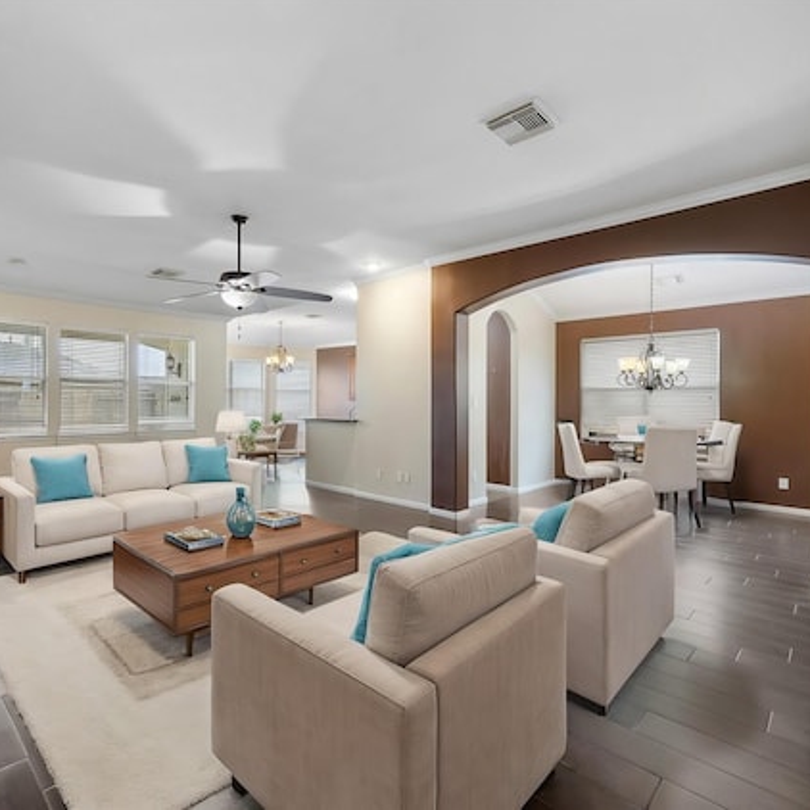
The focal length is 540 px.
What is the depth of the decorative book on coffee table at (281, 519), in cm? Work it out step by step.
Edges: (256, 518), (301, 521)
Real size: about 30.1 cm
Apparent size = sqrt((301 - 256)^2 + (521 - 518)^2) = 45 px
Depth = focal length * real size / apparent size = 540 * 30.1 / 45 = 361.2 cm
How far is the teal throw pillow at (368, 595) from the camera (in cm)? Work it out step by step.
Edges: (422, 543), (352, 639)
Real size: about 37.1 cm
Apparent size = sqrt((422 - 352)^2 + (639 - 543)^2) = 119 px
Depth = focal length * real size / apparent size = 540 * 37.1 / 119 = 168.4 cm
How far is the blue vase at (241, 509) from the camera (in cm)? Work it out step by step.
Edges: (241, 486), (241, 539)
Real size: about 31.5 cm
Apparent size = 539 - 486 = 53 px
Depth = focal length * real size / apparent size = 540 * 31.5 / 53 = 320.9 cm
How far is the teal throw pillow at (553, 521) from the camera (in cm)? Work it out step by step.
Edges: (567, 500), (549, 542)
Real size: about 21.3 cm
Apparent size = sqrt((567 - 549)^2 + (542 - 500)^2) = 46 px
Depth = focal length * real size / apparent size = 540 * 21.3 / 46 = 250.0 cm
